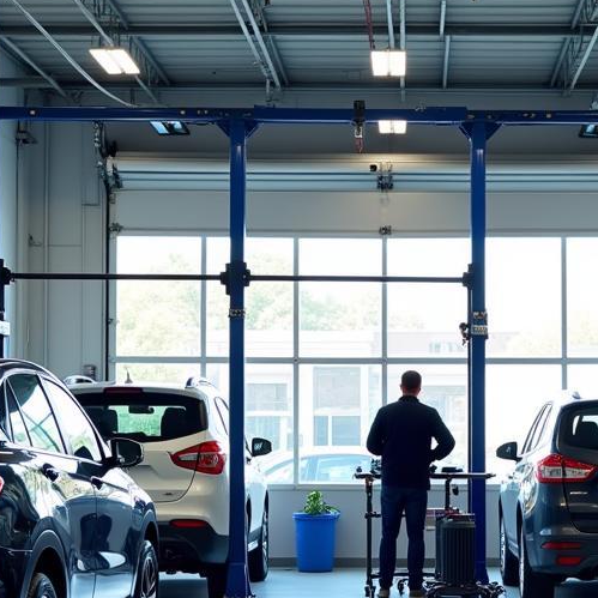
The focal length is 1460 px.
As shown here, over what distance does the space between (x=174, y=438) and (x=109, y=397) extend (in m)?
0.64

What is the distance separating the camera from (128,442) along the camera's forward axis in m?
8.14

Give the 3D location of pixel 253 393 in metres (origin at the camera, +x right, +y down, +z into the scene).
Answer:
(-0.60, 1.25, 19.28)

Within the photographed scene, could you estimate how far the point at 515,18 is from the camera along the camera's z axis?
54.8 feet

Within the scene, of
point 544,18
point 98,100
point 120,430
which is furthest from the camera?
point 98,100

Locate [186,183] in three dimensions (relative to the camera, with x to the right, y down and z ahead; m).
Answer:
(-1.49, -1.52, 19.61)

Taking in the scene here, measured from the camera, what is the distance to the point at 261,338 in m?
19.4

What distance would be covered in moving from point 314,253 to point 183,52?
3.13m

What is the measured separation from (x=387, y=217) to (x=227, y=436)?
7768 mm

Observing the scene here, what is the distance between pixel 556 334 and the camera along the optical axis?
19270 millimetres

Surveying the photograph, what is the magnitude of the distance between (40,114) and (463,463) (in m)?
8.24

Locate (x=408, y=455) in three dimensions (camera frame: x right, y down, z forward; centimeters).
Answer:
(93, 134, 1235)

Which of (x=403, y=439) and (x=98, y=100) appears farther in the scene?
(x=98, y=100)

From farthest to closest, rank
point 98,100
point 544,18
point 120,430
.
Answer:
1. point 98,100
2. point 544,18
3. point 120,430

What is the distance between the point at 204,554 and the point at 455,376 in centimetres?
833

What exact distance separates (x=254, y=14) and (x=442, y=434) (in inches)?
244

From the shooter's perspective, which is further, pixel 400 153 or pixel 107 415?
pixel 400 153

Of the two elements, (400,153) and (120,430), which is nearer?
(120,430)

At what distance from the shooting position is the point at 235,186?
1253 centimetres

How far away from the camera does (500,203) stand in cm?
1938

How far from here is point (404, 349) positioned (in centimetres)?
1927

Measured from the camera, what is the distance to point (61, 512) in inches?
265

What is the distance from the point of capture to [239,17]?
16039 millimetres
